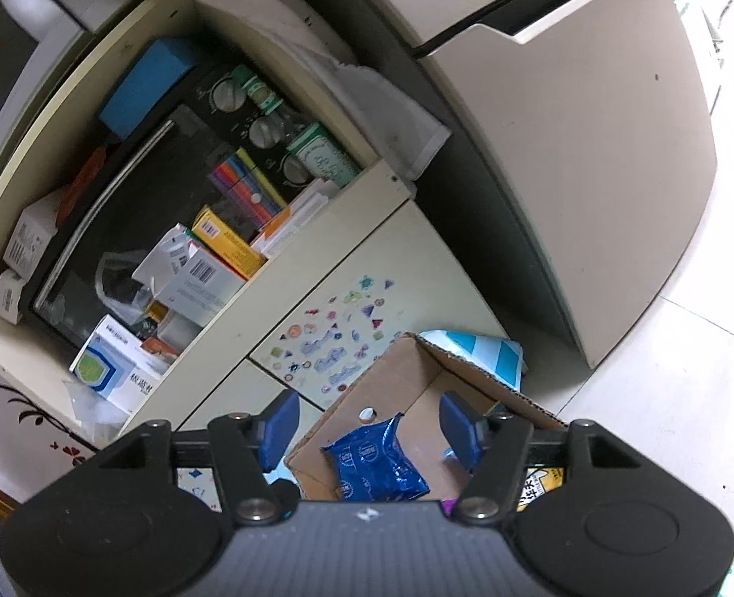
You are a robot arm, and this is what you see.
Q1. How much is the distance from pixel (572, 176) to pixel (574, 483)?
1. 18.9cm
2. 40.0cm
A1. 2

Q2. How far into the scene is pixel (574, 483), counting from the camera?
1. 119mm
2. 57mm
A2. 2

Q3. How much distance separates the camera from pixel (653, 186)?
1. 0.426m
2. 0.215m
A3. 1

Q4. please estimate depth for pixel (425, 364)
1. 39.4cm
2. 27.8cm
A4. 1

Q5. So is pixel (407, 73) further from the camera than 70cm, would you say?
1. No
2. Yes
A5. 1

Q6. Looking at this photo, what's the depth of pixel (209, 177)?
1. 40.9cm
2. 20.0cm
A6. 1

